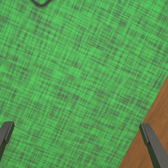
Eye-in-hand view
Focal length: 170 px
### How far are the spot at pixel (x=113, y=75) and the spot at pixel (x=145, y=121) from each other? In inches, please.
38.4

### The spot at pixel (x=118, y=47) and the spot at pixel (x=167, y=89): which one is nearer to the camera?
spot at pixel (x=118, y=47)

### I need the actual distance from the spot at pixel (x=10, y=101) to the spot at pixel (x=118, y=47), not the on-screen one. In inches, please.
8.8

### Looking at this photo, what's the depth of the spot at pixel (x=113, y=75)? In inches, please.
12.8

